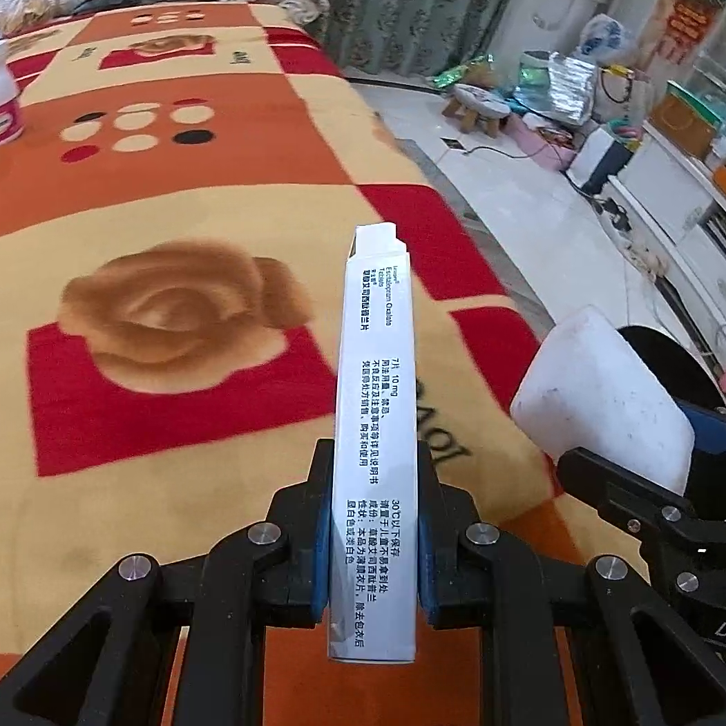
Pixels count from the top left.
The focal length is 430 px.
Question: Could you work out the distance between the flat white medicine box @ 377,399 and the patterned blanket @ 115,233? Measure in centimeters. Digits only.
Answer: 22.5

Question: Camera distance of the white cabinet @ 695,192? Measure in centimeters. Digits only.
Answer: 115.7

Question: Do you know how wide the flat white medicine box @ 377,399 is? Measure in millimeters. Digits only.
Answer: 20

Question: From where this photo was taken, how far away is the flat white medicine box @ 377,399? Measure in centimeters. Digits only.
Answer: 10.5

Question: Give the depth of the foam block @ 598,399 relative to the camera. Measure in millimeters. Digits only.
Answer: 133

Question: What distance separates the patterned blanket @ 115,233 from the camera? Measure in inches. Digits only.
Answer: 9.0

